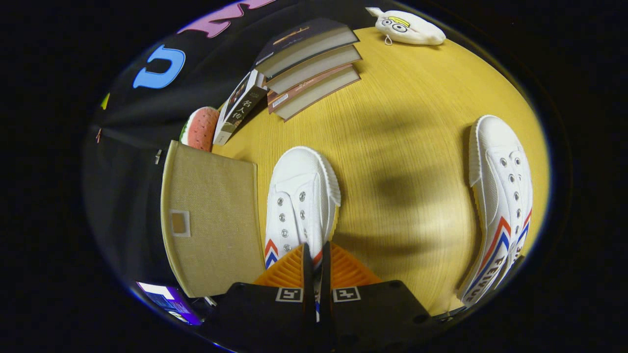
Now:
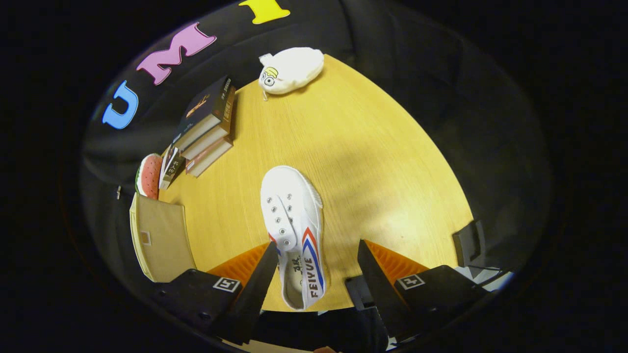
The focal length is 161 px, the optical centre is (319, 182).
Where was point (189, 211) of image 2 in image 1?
[265, 170]
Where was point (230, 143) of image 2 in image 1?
[357, 75]
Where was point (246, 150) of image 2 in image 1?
[390, 87]
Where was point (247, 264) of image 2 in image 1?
on the gripper
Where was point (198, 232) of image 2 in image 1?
hidden
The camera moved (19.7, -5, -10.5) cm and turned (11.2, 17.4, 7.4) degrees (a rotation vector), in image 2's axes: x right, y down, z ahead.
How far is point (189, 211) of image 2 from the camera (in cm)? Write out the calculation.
Match in image 1: (265, 170)
Lens distortion: too large to triangulate
Depth by eye ≈ 35.3 cm
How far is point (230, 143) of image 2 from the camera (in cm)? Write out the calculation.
Match in image 1: (357, 75)
Lens distortion: too large to triangulate
Depth by eye ≈ 36.3 cm
